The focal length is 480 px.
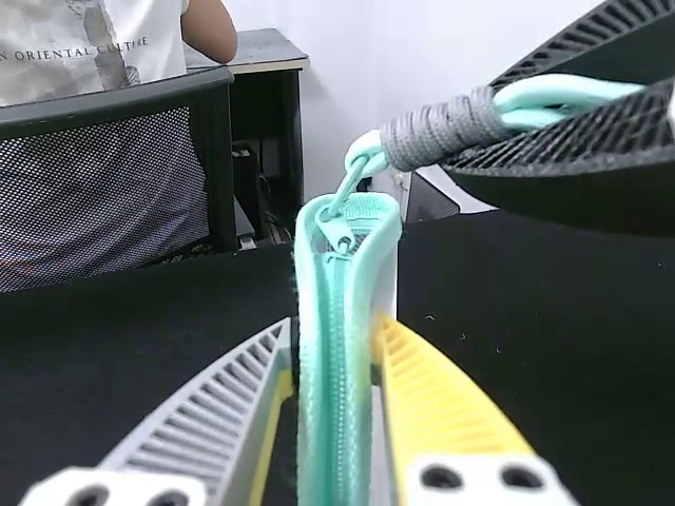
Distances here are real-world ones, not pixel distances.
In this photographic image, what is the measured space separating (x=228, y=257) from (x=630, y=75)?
0.416m

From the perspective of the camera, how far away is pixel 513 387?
36.3 centimetres

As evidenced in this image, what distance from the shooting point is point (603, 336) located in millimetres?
404

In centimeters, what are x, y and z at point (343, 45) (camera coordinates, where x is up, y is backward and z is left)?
(58.9, -140.9, -4.9)

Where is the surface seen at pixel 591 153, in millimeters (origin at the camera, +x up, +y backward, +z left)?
(20, -105, -58)

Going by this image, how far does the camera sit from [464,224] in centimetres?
54.6

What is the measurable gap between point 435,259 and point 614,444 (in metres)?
0.223

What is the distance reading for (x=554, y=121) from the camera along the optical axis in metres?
0.127

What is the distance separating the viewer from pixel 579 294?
44.7 cm

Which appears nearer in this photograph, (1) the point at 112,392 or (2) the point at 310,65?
(1) the point at 112,392

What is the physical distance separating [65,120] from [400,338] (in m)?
0.512

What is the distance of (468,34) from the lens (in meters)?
1.118

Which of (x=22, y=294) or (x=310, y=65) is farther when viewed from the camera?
(x=310, y=65)

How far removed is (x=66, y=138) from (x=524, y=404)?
527 mm

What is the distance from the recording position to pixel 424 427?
8.8 cm

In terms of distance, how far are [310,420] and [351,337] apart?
0.074ft

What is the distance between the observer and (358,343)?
12.2cm

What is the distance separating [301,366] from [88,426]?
0.953 feet

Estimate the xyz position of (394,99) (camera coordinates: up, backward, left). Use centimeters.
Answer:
(45.1, -146.9, -20.9)

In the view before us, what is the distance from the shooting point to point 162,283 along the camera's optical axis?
0.465 m

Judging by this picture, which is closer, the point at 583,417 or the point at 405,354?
the point at 405,354

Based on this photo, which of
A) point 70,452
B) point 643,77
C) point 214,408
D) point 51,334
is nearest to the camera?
point 214,408

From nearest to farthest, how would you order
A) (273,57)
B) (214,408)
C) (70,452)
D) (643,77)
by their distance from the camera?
(214,408), (643,77), (70,452), (273,57)
